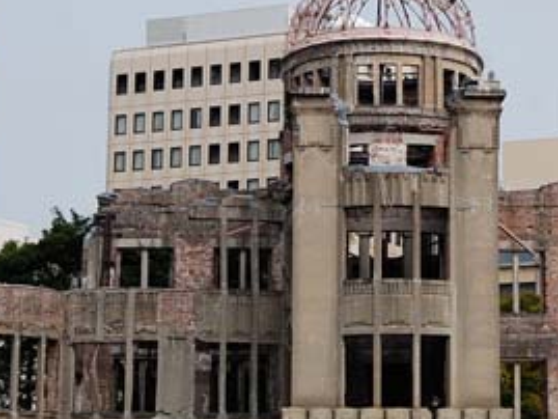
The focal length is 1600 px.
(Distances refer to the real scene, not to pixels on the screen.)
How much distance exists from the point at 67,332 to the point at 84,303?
4.00ft

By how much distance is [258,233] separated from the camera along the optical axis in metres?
60.2

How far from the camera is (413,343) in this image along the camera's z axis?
5359cm

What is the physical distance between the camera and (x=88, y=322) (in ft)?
194

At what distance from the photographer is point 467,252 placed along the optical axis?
5508 centimetres

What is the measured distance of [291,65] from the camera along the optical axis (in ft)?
217

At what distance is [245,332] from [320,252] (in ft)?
18.8

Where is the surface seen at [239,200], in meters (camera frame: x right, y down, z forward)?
(-1.49, -0.35, 60.76)

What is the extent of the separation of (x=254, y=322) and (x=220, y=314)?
126 centimetres

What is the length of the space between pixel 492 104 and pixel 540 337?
1004 cm

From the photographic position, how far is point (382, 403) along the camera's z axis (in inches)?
2330

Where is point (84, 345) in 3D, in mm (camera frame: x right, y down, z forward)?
(-7163, 5000, 59215)

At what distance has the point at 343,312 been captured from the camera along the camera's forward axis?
5437 cm

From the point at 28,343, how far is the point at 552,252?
22.0m

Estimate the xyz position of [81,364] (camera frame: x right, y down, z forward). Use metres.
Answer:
(-7.26, 5.70, 59.38)

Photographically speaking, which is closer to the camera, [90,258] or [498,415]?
[498,415]

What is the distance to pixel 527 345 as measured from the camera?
2379 inches

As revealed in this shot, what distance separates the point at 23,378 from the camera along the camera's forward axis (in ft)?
241

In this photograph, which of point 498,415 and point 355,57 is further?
point 355,57

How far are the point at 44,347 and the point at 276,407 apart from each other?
28.6 ft
